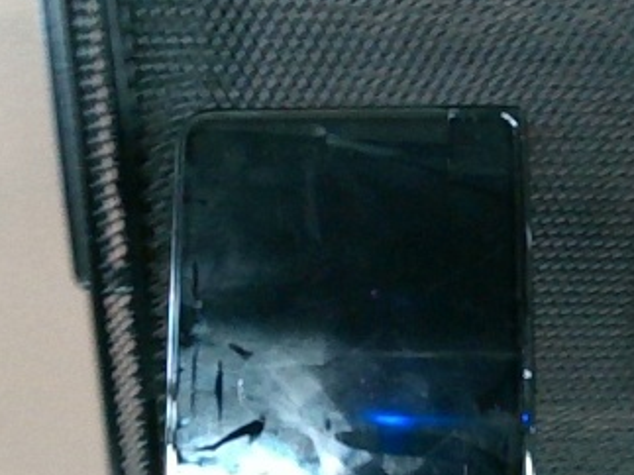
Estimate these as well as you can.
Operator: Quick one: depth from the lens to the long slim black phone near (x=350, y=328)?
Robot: About 15.4 centimeters from the camera.
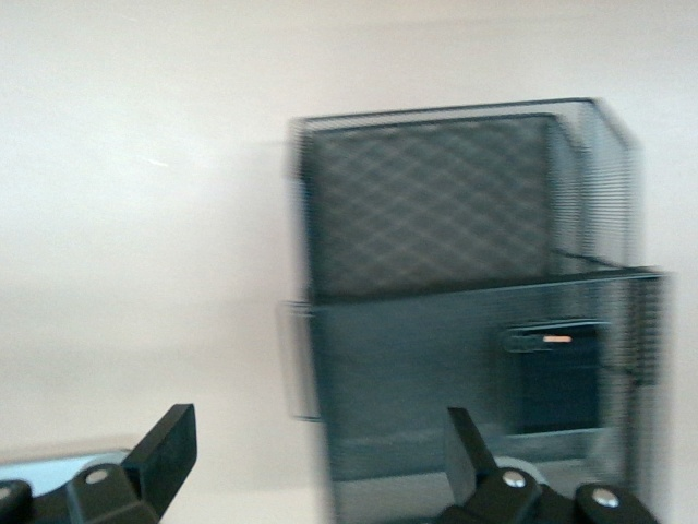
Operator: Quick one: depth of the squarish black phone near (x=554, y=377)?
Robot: About 29.8 centimeters from the camera.
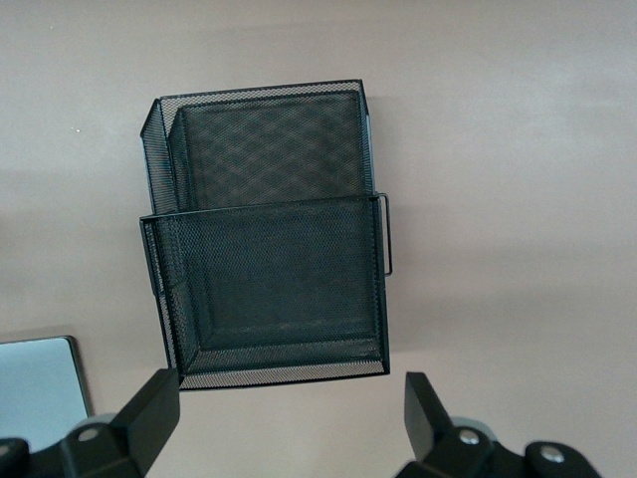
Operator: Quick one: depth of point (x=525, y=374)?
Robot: About 58.5 centimeters from the camera.
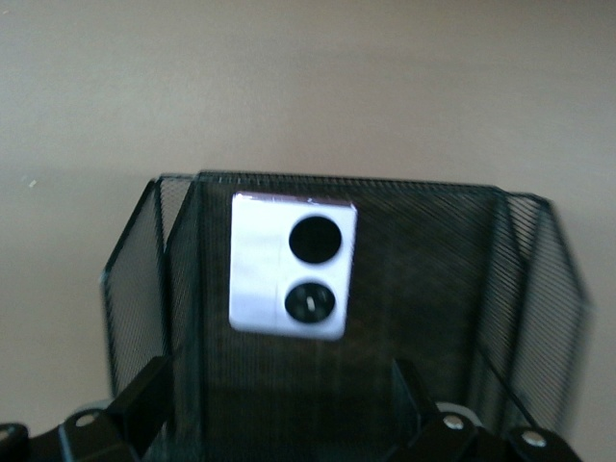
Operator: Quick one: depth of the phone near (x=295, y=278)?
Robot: About 23.3 centimeters from the camera.
